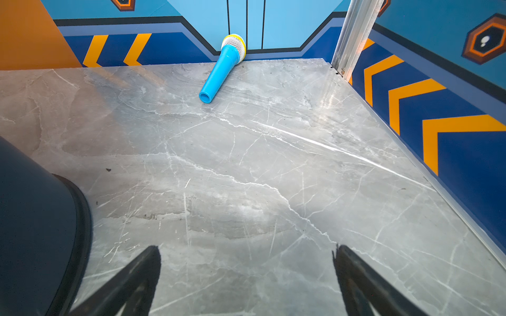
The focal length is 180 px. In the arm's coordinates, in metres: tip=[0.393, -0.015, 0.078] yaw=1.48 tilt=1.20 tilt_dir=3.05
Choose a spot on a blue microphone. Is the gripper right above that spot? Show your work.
Blue microphone: pixel (232, 54)
Going straight down, the gripper lands at: (245, 278)
Error right in the picture: about -0.024 m
Error up in the picture: about 0.337 m
Picture right, in the arm's axes = (cos(yaw), sin(yaw)) = (cos(1.48), sin(1.48)) = (0.091, 0.996)
Picture up, in the arm's axes = (-sin(yaw), cos(yaw)) = (-0.996, 0.091)
Move = error right * picture right + error up * picture up = -0.024 * (0.091, 0.996) + 0.337 * (-0.996, 0.091) = (-0.338, 0.007) m
Target = tip + move = (0.393, -0.015) + (-0.338, 0.007) = (0.055, -0.008) m
Length of the move = sqrt((-0.338)^2 + 0.007^2) = 0.338 m
Lined up (within 0.02 m)? 0.338 >= 0.02, so no
